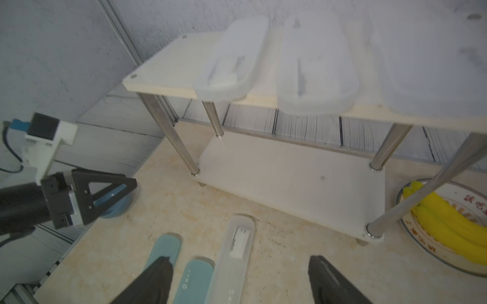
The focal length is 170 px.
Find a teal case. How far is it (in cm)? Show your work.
Pixel: (193, 286)
Edge pixels: (180, 279), (208, 289)
Apparent size = √((208 − 180)² + (289 − 279)²) = 30 px
Actual size ≈ 7.2 cm
Distance from the camera = focal length × actual size ÷ apparent size = 170 × 7.2 ÷ 30 = 40.8 cm
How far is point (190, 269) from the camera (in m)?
0.412
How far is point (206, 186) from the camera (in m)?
0.556
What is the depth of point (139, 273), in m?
0.445
